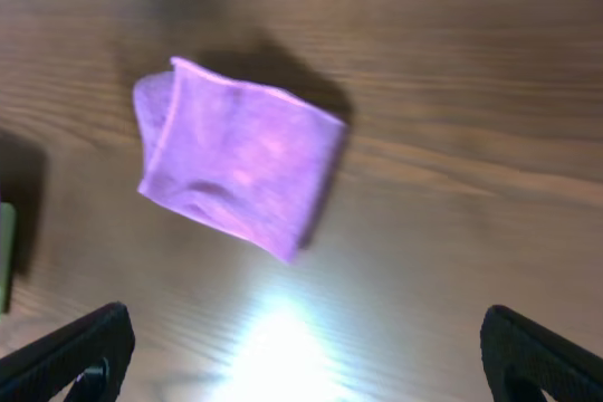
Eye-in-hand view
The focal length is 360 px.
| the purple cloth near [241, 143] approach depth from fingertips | 8.1 in. |
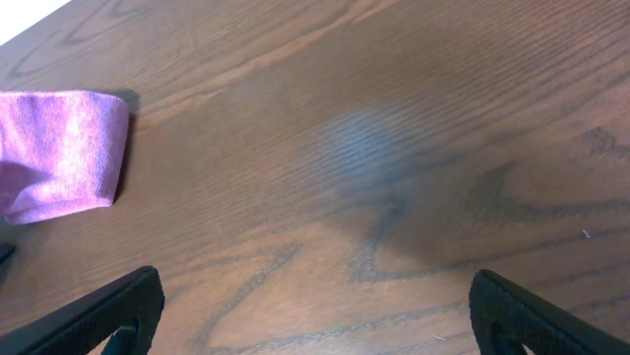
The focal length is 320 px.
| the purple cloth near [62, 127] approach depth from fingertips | 9.9 in. |
